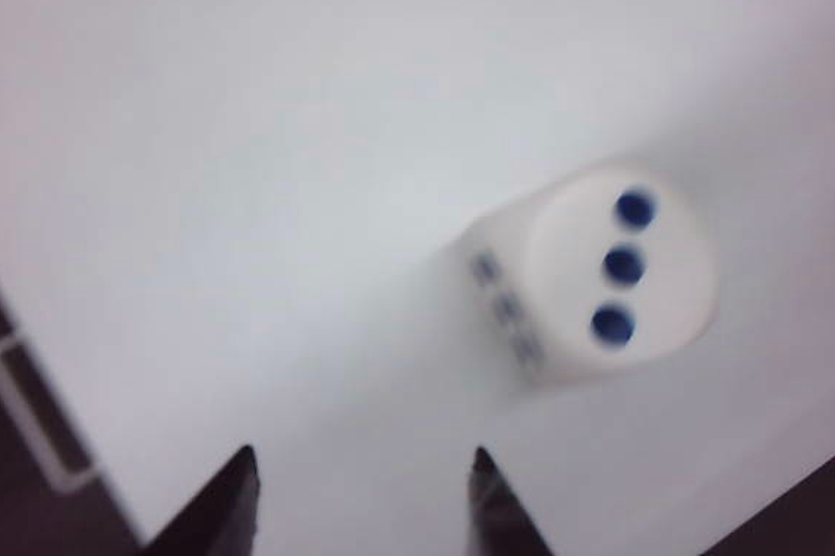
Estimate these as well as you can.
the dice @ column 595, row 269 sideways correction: Right by 2.8 in.
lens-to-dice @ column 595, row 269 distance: 9.8 in.
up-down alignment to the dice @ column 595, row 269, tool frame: Down by 2.4 in.
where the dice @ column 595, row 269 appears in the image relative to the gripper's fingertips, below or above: Above.
